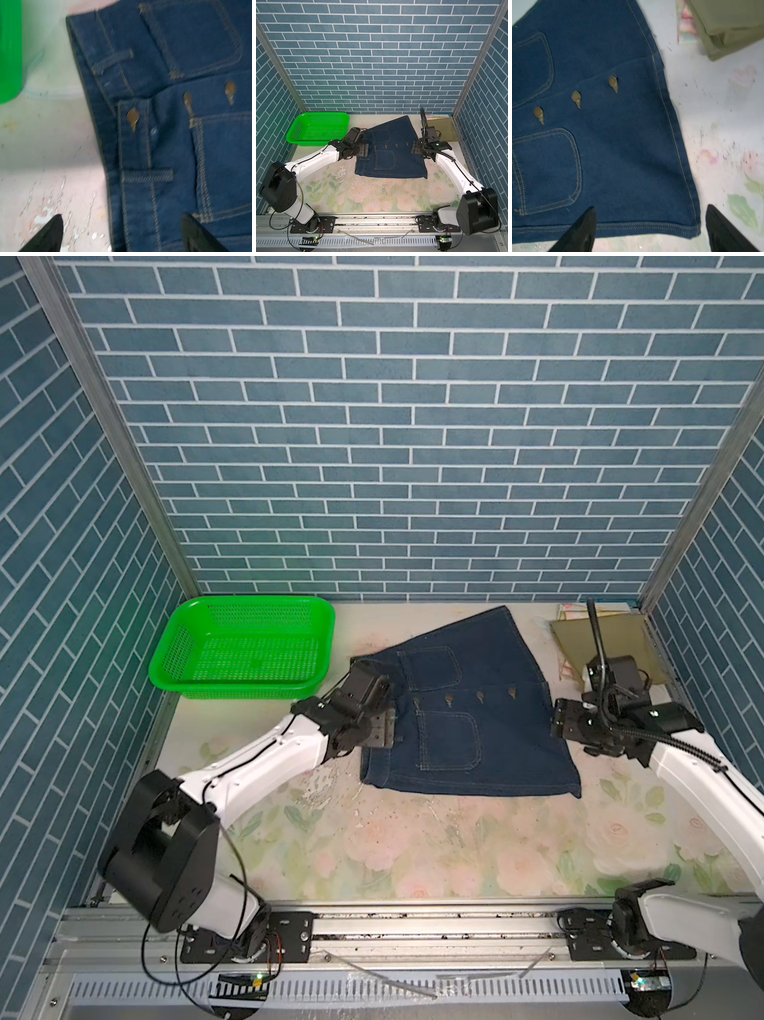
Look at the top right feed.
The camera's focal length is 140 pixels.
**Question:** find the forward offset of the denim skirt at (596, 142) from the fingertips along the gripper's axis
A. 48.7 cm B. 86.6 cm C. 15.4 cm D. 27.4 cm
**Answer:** C. 15.4 cm

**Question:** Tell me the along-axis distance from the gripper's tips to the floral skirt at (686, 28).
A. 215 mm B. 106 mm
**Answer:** A. 215 mm

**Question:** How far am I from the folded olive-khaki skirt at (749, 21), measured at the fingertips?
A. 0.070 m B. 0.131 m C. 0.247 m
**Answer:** C. 0.247 m

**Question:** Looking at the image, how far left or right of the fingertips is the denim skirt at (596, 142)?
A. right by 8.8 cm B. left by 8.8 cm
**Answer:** B. left by 8.8 cm

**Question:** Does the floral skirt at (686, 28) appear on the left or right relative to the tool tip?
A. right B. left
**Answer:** A. right

